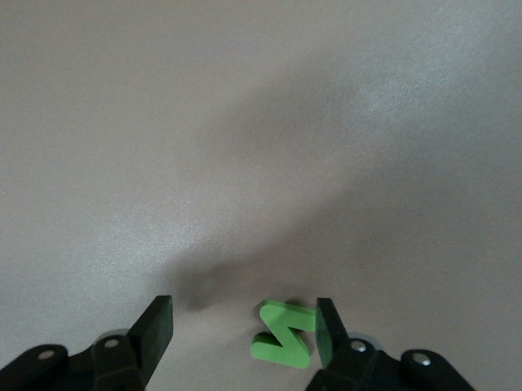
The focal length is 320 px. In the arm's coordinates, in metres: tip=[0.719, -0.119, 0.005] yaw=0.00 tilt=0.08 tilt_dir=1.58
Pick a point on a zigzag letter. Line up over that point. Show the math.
Zigzag letter: at (285, 336)
Spot straight below the gripper: (244, 312)
Offset right in the image ≈ 0.021 m
Offset up in the image ≈ -0.010 m
Image right, in the arm's axes = (cos(yaw), sin(yaw)) = (cos(0.00), sin(0.00)) = (1.000, 0.000)
Image up, in the arm's axes = (-sin(yaw), cos(yaw)) = (0.000, 1.000)
Move = offset right * image right + offset up * image up = 0.021 * (1.000, 0.000) + (-0.010) * (0.000, 1.000) = (0.021, -0.010) m
Target = tip + move = (0.719, -0.119) + (0.021, -0.010) = (0.740, -0.129) m
Length of the move = sqrt(0.021^2 + (-0.010)^2) = 0.023 m
Lined up before moving (within 0.02 m)? 0.023 >= 0.02, so no
